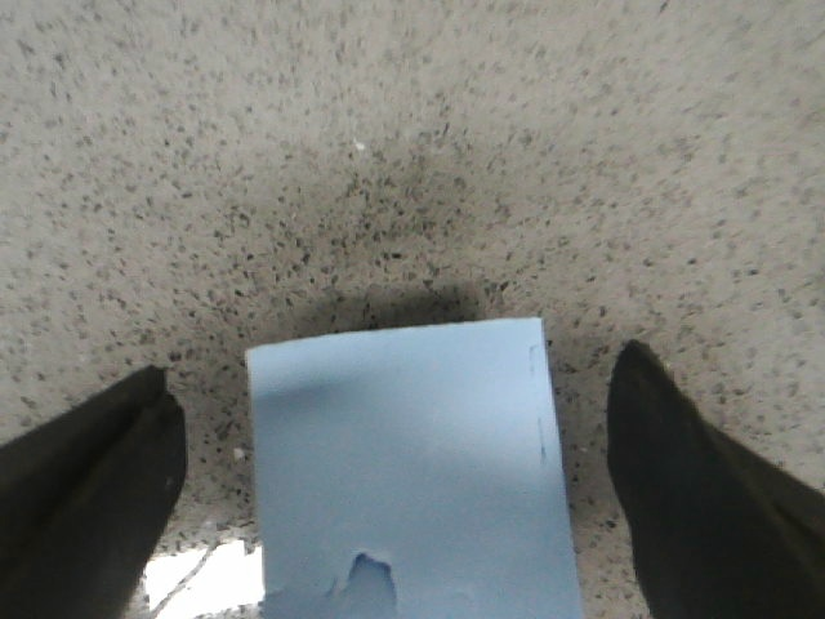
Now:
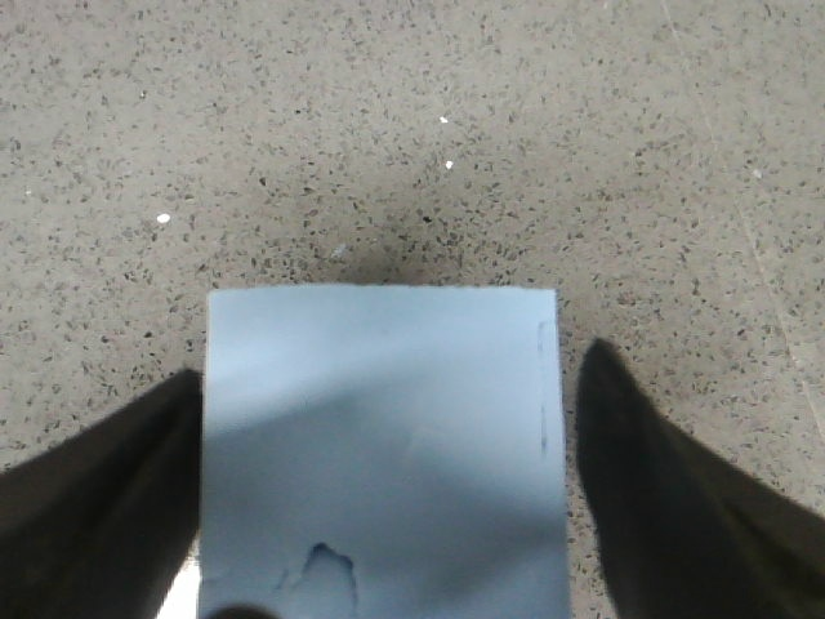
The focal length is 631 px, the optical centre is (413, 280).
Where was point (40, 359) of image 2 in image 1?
[582, 278]
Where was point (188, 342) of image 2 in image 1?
[734, 272]
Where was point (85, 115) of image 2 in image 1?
[610, 21]
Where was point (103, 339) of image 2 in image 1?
[645, 263]
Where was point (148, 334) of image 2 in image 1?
[691, 261]
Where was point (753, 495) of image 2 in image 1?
on the gripper
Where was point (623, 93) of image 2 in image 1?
out of view
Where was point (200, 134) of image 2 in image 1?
[729, 48]
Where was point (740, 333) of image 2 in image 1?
out of view
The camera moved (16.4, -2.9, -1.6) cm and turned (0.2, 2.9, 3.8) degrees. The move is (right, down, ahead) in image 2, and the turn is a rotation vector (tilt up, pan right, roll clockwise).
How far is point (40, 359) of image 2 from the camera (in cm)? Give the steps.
In image 1: (582, 278)
Lens distortion: small
Without the rotation = (582, 278) rotated by (-0.2, -2.9, -3.8) degrees = (548, 270)
Shift in x = 548 - 40 = 508 px
Pixels from centre = 548 - 413 = 135 px
Depth = (focal length * move right - pixels from centre * move ahead) / shift = (631 * 16.4 - 135 * (-1.6)) / 508 = (10348.4 - (-216)) / 508 = 10564.4 / 508 = 20.8 cm
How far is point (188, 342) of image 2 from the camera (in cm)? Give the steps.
In image 1: (734, 272)
Lens distortion: small
Without the rotation = (734, 272) rotated by (-0.2, -2.9, -3.8) degrees = (694, 255)
Shift in x = 694 - 188 = 506 px
Pixels from centre = 694 - 413 = 281 px
Depth = (focal length * move right - pixels from centre * move ahead) / shift = (631 * 16.4 - 281 * (-1.6)) / 506 = (10348.4 - (-449.6)) / 506 = 10798 / 506 = 21.3 cm
